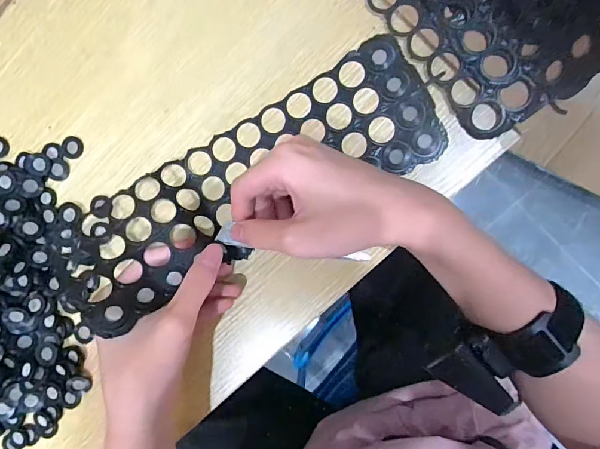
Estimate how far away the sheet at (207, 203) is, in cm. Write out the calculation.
Opposite edges: (93, 273), (427, 85)
Real span ≈ 28.0 cm
Apparent span = √((427 - 93)² + (273 - 85)²) = 383 px
Focal length ≈ 400 px
Depth = focal length × real span / apparent span = 400 × 28.0 / 383 = 29.2 cm
